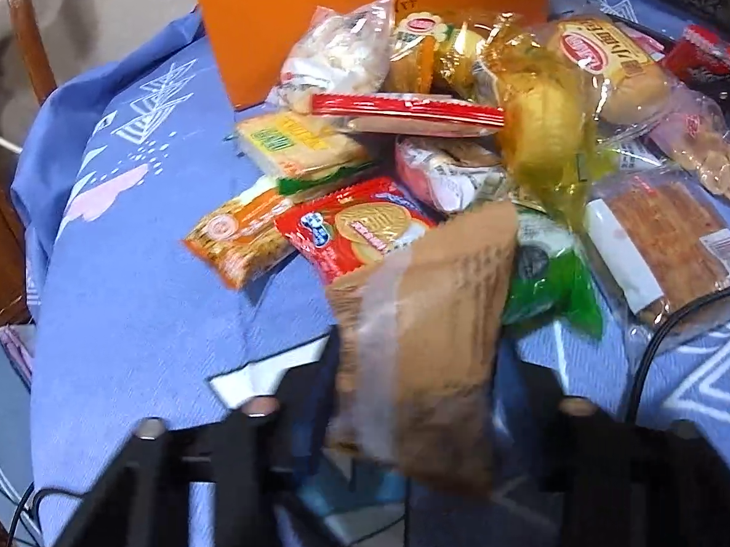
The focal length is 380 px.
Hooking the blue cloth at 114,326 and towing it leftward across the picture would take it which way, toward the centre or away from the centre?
Away from the centre.
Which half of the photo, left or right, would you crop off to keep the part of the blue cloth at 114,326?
Right.
